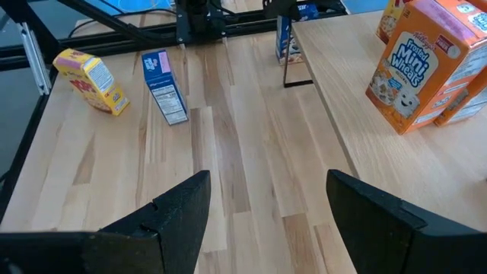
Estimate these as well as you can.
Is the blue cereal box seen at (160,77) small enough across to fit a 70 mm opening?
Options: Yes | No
Yes
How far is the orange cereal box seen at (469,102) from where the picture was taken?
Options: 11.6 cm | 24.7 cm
24.7 cm
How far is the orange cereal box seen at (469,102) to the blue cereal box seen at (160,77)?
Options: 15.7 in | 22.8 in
15.7 in
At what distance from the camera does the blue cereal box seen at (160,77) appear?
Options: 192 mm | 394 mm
394 mm
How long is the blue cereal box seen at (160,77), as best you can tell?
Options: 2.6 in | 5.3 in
5.3 in
